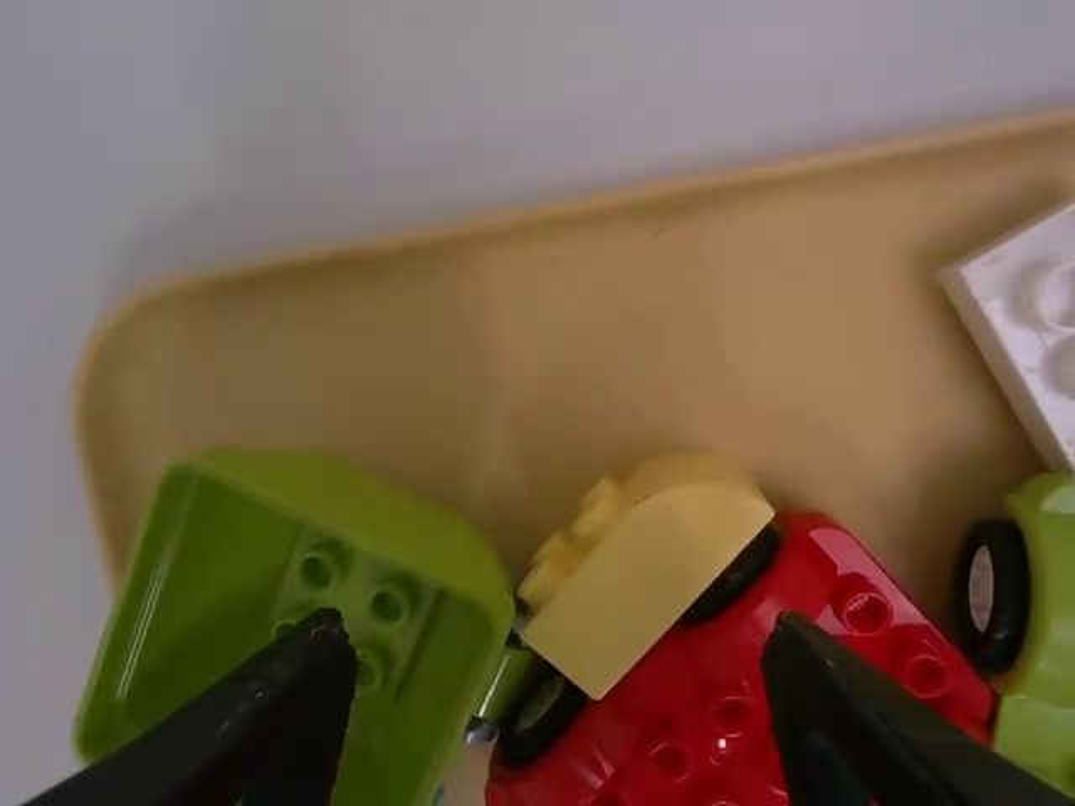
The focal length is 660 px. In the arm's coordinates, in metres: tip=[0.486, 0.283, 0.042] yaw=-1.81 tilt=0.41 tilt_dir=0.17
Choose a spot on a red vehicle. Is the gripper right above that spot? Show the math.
Red vehicle: pixel (706, 724)
Going straight down, the gripper lands at: (580, 584)
Gap right in the picture ≈ 0.023 m
Gap up in the picture ≈ -0.027 m
Picture right, in the arm's axes = (cos(yaw), sin(yaw)) = (cos(-1.81), sin(-1.81)) = (-0.237, -0.972)
Picture up, in the arm's axes = (-sin(yaw), cos(yaw)) = (0.972, -0.237)
Move = gap right × picture right + gap up × picture up = 0.023 × (-0.237, -0.972) + (-0.027) × (0.972, -0.237) = (-0.032, -0.016) m
Target = tip + move = (0.486, 0.283) + (-0.032, -0.016) = (0.454, 0.267) m
Distance to move = √((-0.032)² + (-0.016)²) = 0.036 m
Lined up (within 0.02 m)? 0.036 ≥ 0.02, so no
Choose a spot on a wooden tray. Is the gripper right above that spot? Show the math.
Wooden tray: pixel (420, 336)
Going straight down, the gripper lands at: (580, 584)
Gap right in the picture ≈ -0.039 m
Gap up in the picture ≈ 0.046 m
Picture right, in the arm's axes = (cos(yaw), sin(yaw)) = (cos(-1.81), sin(-1.81)) = (-0.237, -0.972)
Picture up, in the arm's axes = (-sin(yaw), cos(yaw)) = (0.972, -0.237)
Move = gap right × picture right + gap up × picture up = -0.039 × (-0.237, -0.972) + 0.046 × (0.972, -0.237) = (0.054, 0.027) m
Target = tip + move = (0.486, 0.283) + (0.054, 0.027) = (0.540, 0.310) m
Distance to move = √(0.054² + 0.027²) = 0.060 m
Lined up (within 0.02 m)? 0.060 ≥ 0.02, so no
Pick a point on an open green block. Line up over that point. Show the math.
Open green block: pixel (456, 538)
Going straight down, the gripper lands at: (580, 584)
Gap right in the picture ≈ -0.025 m
Gap up in the picture ≈ 0.006 m
Picture right, in the arm's axes = (cos(yaw), sin(yaw)) = (cos(-1.81), sin(-1.81)) = (-0.237, -0.972)
Picture up, in the arm's axes = (-sin(yaw), cos(yaw)) = (0.972, -0.237)
Move = gap right × picture right + gap up × picture up = -0.025 × (-0.237, -0.972) + 0.006 × (0.972, -0.237) = (0.012, 0.023) m
Target = tip + move = (0.486, 0.283) + (0.012, 0.023) = (0.498, 0.306) m
Distance to move = √(0.012² + 0.023²) = 0.026 m
Lined up before the move (within 0.02 m)? 0.026 ≥ 0.02, so no
